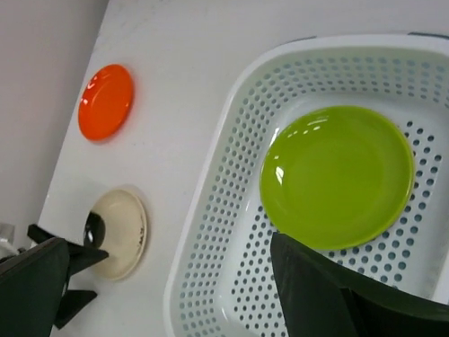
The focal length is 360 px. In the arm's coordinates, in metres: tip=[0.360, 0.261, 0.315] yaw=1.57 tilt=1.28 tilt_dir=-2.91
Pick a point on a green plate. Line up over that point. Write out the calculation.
Green plate: at (336, 183)
Going straight down, the gripper lands at: (348, 285)
Offset right in the image ≈ 0.010 m (measured in the arm's xy plane; from this camera angle, the point appears left of the landing spot)
Offset up in the image ≈ 0.100 m
Image right, in the arm's axes = (cos(yaw), sin(yaw)) = (cos(1.57), sin(1.57)) = (0.001, 1.000)
Image up, in the arm's axes = (-sin(yaw), cos(yaw)) = (-1.000, 0.001)
Move = offset right × image right + offset up × image up = 0.010 × (0.001, 1.000) + 0.100 × (-1.000, 0.001) = (-0.100, 0.010) m
Goal = tip + move = (0.360, 0.261) + (-0.100, 0.010) = (0.260, 0.271) m
Distance to move = √((-0.100)² + 0.010²) = 0.100 m
Lined up to begin with (within 0.02 m)? 0.100 ≥ 0.02, so no
